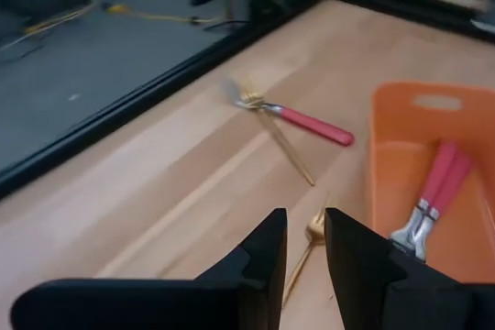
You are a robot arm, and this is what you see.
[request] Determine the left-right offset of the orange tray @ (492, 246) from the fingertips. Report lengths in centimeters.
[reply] right: 17.9 centimeters
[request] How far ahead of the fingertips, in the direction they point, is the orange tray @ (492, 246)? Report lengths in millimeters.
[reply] about 123 millimeters
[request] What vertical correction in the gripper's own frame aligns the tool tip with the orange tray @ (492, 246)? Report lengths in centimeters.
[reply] down: 9.7 centimeters
